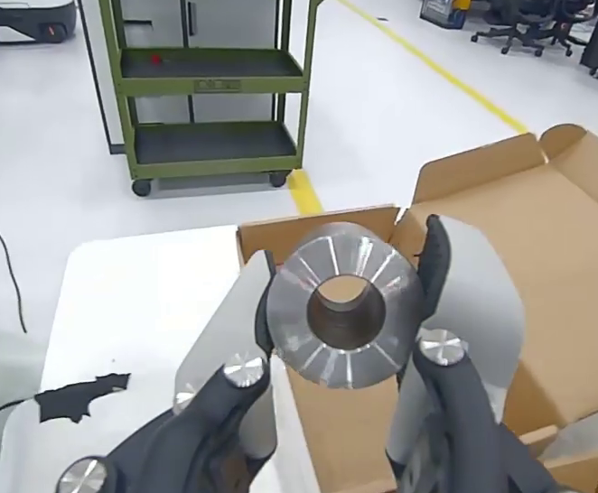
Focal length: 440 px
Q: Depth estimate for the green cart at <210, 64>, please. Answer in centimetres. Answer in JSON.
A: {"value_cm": 148.2}
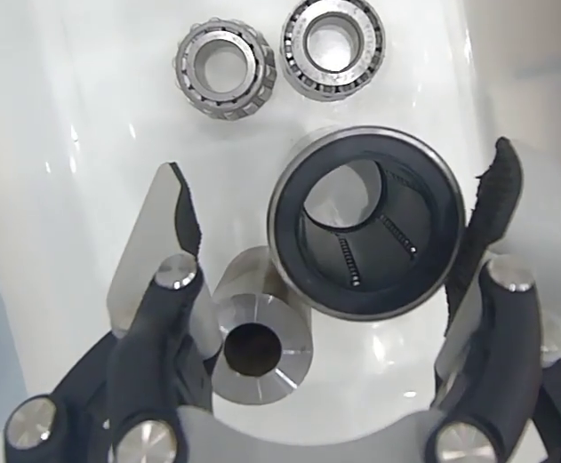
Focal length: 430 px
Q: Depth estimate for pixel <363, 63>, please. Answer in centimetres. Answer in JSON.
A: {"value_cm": 14.5}
